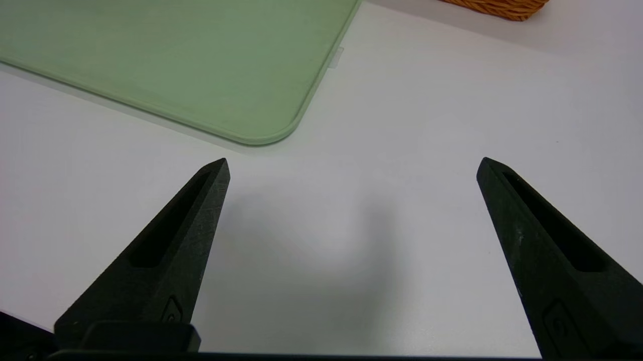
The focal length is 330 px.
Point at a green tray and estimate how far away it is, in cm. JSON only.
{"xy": [215, 63], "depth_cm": 27.5}
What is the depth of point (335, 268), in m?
0.199
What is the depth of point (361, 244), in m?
0.208
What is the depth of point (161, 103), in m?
0.249
